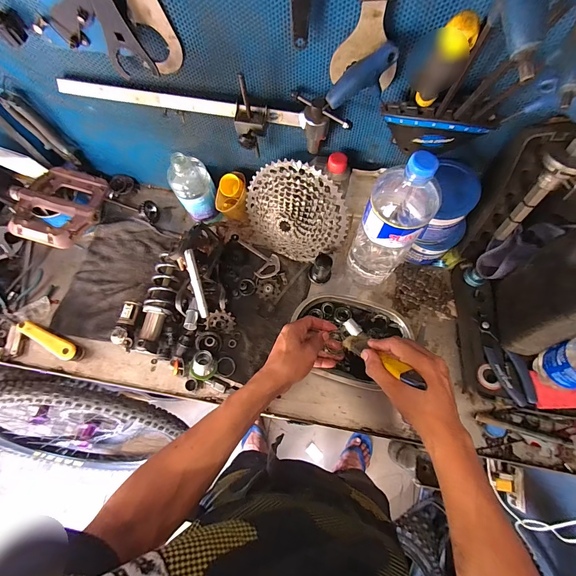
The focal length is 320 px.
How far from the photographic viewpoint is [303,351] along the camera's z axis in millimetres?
457

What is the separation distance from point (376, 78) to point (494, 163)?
0.839ft

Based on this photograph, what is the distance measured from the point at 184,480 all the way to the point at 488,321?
52.7cm

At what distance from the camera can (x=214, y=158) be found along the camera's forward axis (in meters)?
0.60

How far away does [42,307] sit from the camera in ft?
2.06

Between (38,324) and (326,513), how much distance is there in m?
0.62

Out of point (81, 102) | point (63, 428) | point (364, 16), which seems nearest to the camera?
point (364, 16)

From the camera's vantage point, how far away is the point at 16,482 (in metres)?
1.35

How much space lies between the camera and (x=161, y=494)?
35.3 centimetres

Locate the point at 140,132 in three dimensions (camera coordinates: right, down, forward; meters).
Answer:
(-0.268, -0.282, 0.576)

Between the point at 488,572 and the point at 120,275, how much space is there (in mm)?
719

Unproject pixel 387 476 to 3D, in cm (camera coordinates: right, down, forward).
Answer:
(39.1, 73.8, 124.0)

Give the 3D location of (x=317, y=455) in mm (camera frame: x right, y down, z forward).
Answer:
(118, 673, 1273)

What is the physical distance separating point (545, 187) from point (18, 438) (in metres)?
1.62

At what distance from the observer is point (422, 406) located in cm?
38.4

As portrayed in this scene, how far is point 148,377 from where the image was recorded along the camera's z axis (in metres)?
0.58

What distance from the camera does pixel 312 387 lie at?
56.9cm

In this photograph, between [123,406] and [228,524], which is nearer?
[228,524]

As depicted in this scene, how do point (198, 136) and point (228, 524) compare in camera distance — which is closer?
point (228, 524)

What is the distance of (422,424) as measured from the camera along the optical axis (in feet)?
1.25

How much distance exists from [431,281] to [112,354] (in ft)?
2.05

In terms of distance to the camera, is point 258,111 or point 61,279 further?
point 61,279

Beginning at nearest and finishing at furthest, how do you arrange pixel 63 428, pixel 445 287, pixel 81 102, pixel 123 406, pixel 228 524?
pixel 228 524, pixel 81 102, pixel 445 287, pixel 123 406, pixel 63 428
